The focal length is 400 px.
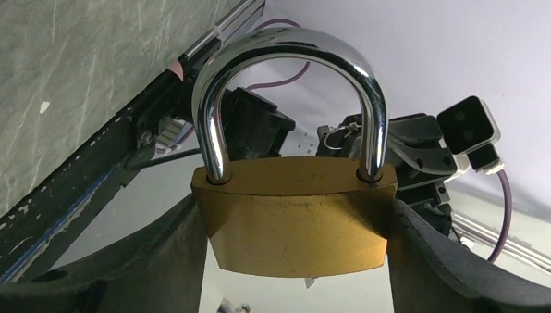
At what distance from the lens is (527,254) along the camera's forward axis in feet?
2.945

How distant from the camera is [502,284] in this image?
0.069m

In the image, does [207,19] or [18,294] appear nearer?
[18,294]

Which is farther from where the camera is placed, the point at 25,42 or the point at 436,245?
the point at 25,42

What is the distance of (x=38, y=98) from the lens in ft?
0.991

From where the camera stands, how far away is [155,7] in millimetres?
392

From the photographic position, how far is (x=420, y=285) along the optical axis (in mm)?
94

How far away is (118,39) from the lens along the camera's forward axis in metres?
0.359

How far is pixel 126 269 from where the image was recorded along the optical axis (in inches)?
3.29

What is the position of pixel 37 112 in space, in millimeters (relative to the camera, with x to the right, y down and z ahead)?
(-171, -32, 308)

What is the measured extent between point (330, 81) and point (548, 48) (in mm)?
380

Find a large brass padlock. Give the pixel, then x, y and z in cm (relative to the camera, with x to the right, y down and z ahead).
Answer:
[296,224], at (0.7, 2.0, 11.9)

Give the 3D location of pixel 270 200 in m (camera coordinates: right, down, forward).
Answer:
(-0.001, 0.013, 0.117)

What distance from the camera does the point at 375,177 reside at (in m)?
0.120

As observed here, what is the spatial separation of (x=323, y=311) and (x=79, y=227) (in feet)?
3.723

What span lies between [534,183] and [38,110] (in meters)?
0.853

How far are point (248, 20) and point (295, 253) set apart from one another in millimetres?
619

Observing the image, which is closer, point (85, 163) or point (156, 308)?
point (156, 308)
